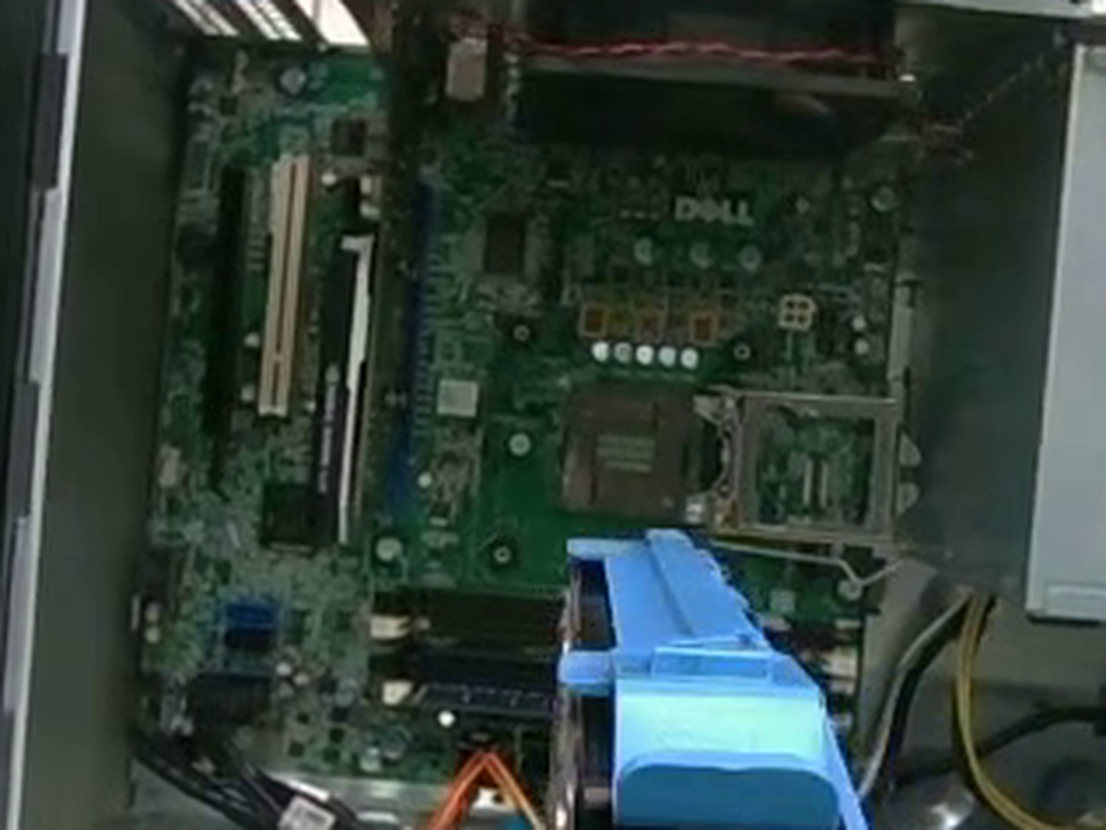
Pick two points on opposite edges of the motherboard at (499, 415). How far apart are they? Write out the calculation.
Physical size ≈ 24.5 cm
Edges: (166, 385), (901, 452)
Size in pixels = sqrt((901 - 166)^2 + (452 - 385)^2) = 738 px
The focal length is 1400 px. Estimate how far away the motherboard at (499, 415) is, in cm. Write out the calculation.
Distance = focal length * physical size / size in pixels = 1400 * 24.5 / 738 = 46.5 cm
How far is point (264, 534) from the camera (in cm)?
46.8
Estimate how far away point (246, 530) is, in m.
0.47
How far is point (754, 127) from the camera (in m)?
0.38
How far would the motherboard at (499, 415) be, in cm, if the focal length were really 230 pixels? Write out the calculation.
Distance = focal length * physical size / size in pixels = 230 * 24.5 / 738 = 7.6 cm
